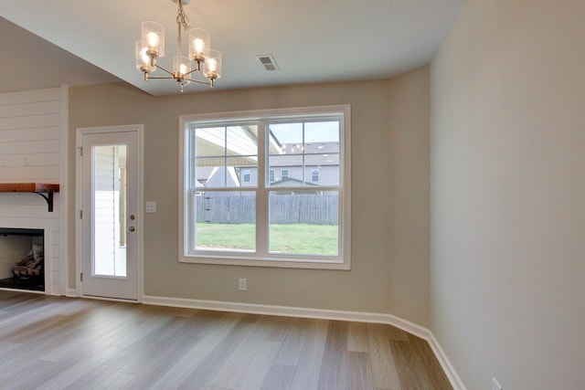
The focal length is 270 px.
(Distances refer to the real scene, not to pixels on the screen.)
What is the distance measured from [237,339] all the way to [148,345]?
29.6 inches

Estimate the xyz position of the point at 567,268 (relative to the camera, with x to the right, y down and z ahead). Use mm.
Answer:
(917, 244, 901)

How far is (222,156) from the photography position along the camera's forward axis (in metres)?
3.17

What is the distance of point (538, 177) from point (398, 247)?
5.67ft

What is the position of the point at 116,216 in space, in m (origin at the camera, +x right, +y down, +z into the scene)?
(-2.20, 0.27, 3.37)

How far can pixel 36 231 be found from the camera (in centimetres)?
357

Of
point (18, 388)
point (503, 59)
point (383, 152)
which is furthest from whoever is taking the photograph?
point (383, 152)

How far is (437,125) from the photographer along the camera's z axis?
2273mm

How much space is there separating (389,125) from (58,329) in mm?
3820

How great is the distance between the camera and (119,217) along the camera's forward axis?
336 centimetres

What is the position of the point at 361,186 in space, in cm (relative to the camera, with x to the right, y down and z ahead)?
(71, -9, 279)

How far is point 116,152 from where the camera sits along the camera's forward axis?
3.37 metres

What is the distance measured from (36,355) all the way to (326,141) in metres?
3.17

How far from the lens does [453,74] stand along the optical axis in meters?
1.91

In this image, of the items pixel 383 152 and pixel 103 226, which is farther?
pixel 103 226

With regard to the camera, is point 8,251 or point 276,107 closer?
point 276,107

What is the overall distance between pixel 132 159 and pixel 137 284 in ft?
5.00

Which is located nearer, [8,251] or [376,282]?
[376,282]

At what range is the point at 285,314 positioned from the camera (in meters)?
2.92

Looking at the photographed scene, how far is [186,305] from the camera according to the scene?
3152 millimetres

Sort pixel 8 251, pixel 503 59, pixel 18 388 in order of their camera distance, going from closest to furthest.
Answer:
pixel 503 59 → pixel 18 388 → pixel 8 251

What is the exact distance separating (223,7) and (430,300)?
2.83m

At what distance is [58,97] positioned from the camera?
11.4 ft
